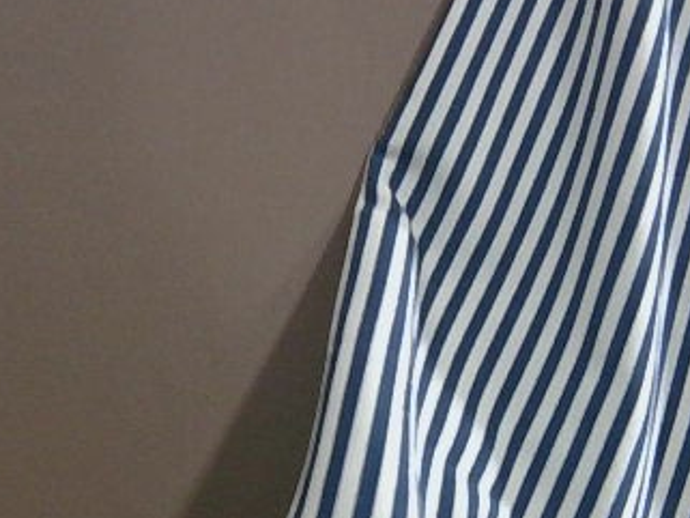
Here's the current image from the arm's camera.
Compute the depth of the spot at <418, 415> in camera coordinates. about 22.2 cm
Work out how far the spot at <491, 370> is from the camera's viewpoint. about 22.8 cm
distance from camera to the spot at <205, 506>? about 21.9 cm
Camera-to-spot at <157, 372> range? about 22.3 cm
